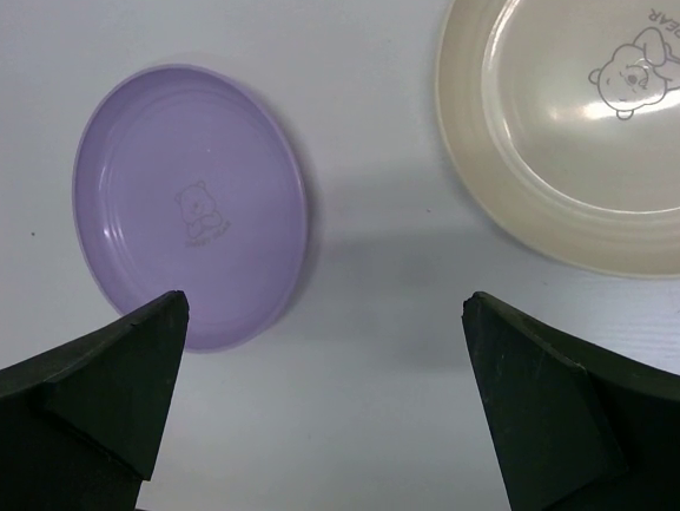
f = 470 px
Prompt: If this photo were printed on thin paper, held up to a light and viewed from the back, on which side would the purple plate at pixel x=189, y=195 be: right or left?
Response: right

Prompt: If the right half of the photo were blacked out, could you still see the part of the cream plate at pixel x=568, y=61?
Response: no

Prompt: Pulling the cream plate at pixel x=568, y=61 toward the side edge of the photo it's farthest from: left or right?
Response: left

